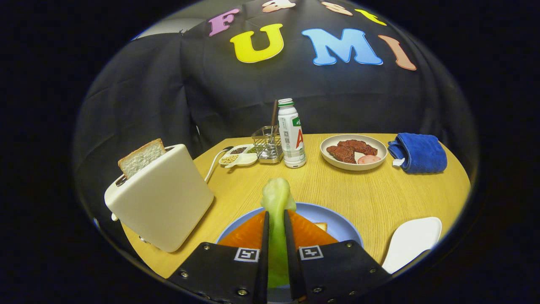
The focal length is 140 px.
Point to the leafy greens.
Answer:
[276, 198]

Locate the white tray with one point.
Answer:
(411, 242)

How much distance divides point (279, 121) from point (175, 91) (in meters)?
0.897

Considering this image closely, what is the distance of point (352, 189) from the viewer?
25.0 centimetres

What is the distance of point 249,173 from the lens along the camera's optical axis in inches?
15.74

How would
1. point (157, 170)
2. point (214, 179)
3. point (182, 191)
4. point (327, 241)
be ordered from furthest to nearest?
point (214, 179) → point (182, 191) → point (157, 170) → point (327, 241)

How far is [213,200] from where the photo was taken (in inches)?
12.23

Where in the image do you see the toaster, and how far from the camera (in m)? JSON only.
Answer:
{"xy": [162, 198], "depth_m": 0.157}

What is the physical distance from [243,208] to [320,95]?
1.934ft

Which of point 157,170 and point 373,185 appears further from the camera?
point 373,185

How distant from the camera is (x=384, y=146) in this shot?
0.303 meters

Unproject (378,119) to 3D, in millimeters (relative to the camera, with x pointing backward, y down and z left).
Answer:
(-490, -205, -488)

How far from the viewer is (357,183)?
0.261 metres

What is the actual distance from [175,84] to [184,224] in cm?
102.3

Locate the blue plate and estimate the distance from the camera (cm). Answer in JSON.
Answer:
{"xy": [333, 221], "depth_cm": 17.3}

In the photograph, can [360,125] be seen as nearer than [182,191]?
No

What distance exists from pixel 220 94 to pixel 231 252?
2.793 feet

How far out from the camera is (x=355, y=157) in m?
0.343

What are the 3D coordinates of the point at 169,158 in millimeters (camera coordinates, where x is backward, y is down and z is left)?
(-182, 3, 176)

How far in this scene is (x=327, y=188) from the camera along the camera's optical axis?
0.274m

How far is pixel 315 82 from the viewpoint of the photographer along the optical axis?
520 millimetres
